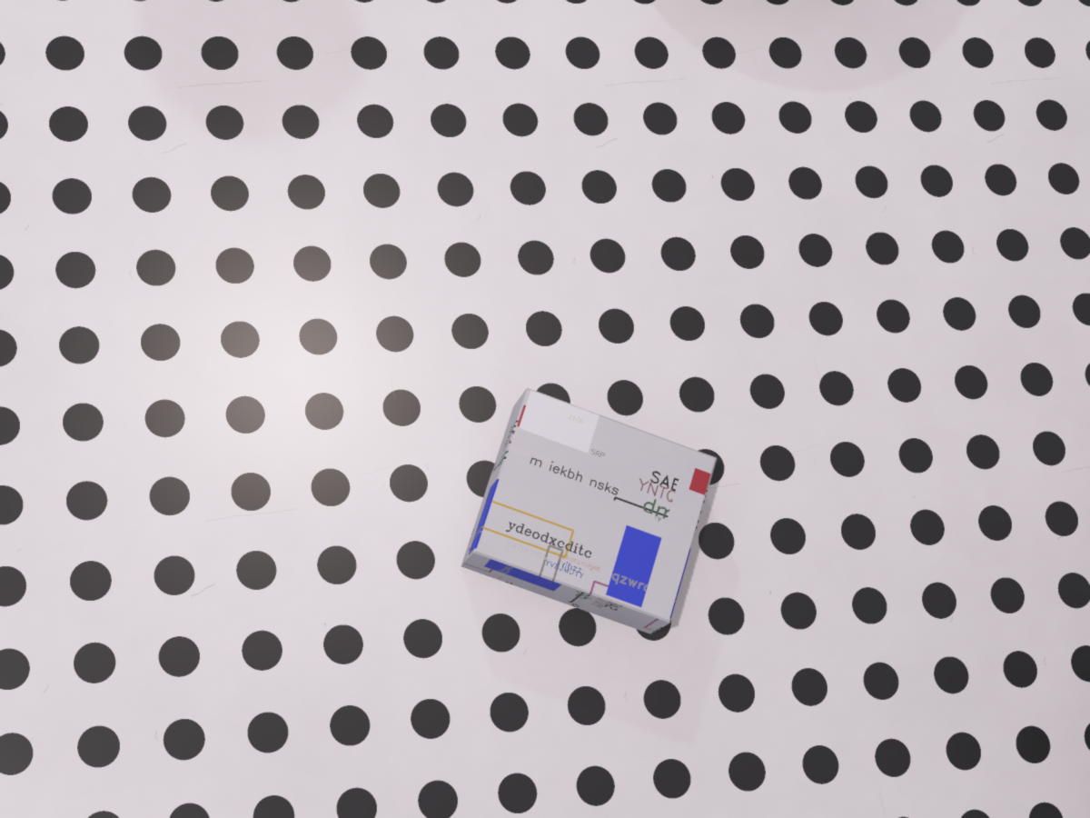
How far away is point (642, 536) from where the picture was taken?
777mm

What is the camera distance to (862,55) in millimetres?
895

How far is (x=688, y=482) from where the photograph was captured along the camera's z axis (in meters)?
0.79

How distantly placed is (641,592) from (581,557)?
0.090 feet

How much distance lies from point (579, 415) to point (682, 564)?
2.86 inches

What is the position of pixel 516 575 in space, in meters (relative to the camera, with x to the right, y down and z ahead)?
(-0.011, 0.066, 0.773)

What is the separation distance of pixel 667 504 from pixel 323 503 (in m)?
0.14

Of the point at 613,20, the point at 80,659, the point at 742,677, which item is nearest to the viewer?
the point at 80,659

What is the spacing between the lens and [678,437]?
0.82 metres

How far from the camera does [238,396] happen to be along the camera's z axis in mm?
786

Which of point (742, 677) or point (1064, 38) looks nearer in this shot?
point (742, 677)

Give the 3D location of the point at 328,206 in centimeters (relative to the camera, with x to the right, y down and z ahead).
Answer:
(-9.1, -8.5, 81.7)

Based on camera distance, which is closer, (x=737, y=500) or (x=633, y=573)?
(x=633, y=573)

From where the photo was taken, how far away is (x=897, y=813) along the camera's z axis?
0.80 m

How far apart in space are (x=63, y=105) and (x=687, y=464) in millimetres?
296

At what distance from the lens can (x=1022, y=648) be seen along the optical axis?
0.83 m

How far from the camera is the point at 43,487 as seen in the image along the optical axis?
0.76 meters
